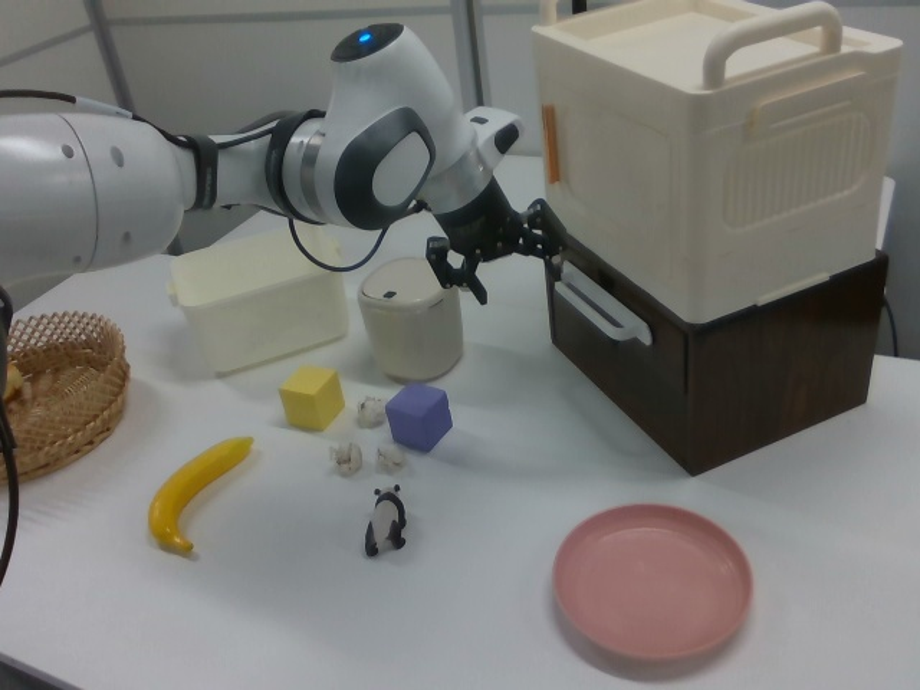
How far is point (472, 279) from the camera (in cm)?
98.7
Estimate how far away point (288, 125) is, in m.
0.79
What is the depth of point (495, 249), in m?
0.94
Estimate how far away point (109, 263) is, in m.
0.60
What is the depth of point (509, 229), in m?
0.92
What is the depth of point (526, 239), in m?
0.95
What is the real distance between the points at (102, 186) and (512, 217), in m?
0.45
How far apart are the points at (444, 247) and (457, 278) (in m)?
0.05
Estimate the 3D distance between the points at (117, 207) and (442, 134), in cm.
32.4
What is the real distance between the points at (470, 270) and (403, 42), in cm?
28.0
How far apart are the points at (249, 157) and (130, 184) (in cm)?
22.1
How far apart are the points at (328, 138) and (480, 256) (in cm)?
24.7
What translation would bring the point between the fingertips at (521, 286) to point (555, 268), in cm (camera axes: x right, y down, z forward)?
3.6, -1.8, -3.4
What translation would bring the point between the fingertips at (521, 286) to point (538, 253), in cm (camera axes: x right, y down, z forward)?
1.4, -3.2, -5.8
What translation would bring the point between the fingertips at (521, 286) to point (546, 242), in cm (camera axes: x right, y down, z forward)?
2.5, -4.5, -5.0
